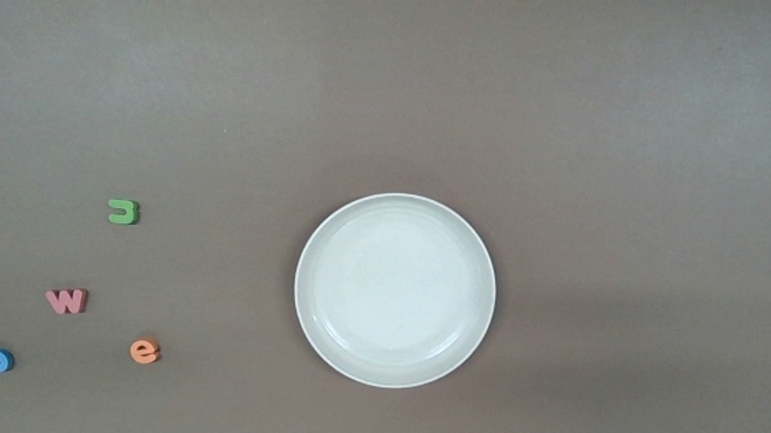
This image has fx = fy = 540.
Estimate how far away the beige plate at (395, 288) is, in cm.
53.5
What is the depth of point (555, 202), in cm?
53.6
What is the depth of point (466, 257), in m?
0.536
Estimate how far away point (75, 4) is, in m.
0.480
